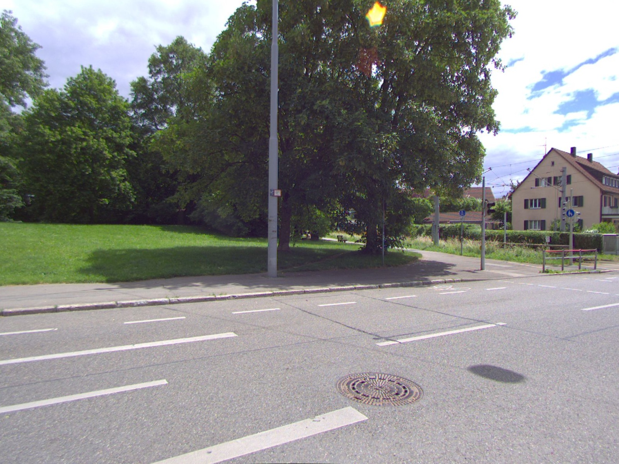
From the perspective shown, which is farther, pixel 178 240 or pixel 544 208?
pixel 544 208

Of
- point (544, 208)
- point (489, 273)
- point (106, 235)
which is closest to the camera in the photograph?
point (489, 273)

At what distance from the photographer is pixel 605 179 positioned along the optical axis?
5308 centimetres

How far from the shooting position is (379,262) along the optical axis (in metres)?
16.5

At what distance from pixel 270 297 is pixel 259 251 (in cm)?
918

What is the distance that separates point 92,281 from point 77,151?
1087 inches

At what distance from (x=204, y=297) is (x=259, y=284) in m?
1.82

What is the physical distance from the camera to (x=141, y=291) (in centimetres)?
857

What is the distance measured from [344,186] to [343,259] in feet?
11.5

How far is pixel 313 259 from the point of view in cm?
1627

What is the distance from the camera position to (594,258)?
24.5 metres

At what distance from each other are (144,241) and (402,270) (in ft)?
46.4

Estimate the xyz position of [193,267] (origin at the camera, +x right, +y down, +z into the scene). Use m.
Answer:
(-3.79, 1.11, 12.29)

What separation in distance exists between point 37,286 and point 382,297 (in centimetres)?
823

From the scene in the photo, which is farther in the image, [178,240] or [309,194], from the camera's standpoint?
[178,240]

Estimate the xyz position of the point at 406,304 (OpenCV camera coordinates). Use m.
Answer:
(2.09, 1.52, 8.32)

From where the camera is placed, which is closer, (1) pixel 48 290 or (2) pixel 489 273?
(1) pixel 48 290

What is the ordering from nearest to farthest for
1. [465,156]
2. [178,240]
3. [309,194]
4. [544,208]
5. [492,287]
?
[492,287]
[309,194]
[465,156]
[178,240]
[544,208]

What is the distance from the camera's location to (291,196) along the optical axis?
15988 mm

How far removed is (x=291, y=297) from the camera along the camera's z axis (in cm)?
880

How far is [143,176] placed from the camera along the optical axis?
3732 centimetres

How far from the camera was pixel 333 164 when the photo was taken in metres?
12.5

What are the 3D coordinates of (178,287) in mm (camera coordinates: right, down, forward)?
(-3253, 1328, 9307)
